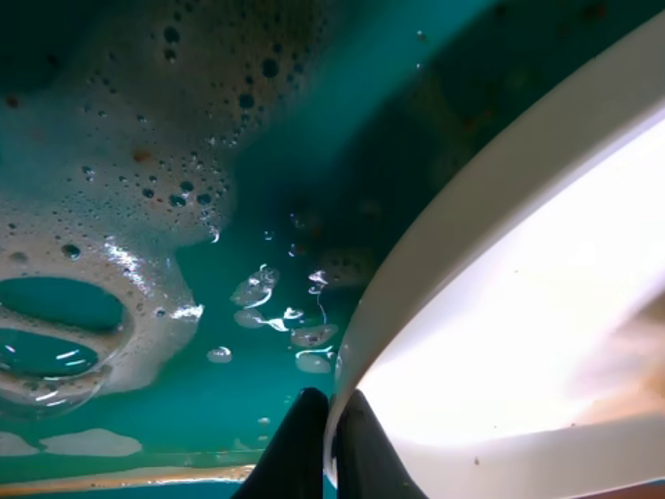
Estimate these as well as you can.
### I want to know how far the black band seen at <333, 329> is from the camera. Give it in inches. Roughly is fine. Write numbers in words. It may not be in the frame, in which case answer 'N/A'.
N/A

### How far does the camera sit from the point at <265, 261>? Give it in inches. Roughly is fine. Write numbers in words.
four inches

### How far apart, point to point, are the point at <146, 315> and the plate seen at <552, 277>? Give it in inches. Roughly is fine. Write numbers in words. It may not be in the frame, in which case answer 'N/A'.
four inches

